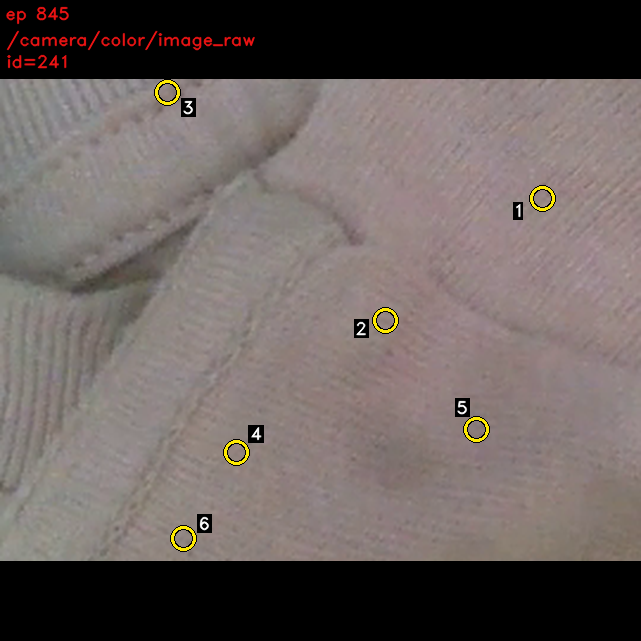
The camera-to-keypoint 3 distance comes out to 3.3 inches.
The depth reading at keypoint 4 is 3.3 inches.
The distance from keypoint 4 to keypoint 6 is 0.4 inches.
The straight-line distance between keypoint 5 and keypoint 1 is 0.8 inches.
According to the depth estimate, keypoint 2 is 3.2 inches from the camera.
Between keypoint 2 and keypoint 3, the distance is 1.0 inches.
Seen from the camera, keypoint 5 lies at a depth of 3.2 inches.
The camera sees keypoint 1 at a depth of 3.1 inches.
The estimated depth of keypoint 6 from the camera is 3.3 inches.
